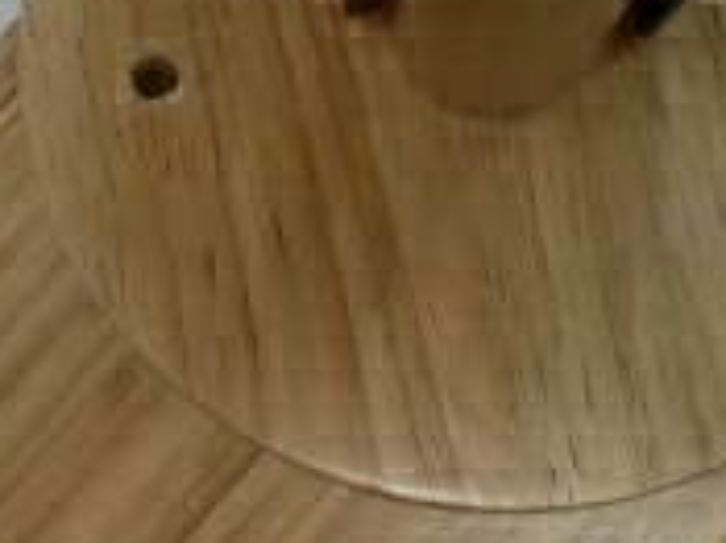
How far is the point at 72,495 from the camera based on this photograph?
388mm

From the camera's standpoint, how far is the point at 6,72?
0.41 m

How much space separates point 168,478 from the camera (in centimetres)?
38.6

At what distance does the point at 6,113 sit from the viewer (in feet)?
1.34

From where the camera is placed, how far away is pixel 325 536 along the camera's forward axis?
1.245ft

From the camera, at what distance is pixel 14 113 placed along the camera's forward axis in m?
0.41

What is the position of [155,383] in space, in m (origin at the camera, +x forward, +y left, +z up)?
(0.391, 0.064, -0.035)

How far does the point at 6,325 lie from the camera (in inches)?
15.69

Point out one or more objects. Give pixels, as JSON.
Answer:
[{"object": "round wooden lid", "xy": [512, 238]}]

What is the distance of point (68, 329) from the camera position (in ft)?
1.30

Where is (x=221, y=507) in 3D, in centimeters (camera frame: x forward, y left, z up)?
(38.4, 4.2, -7.1)
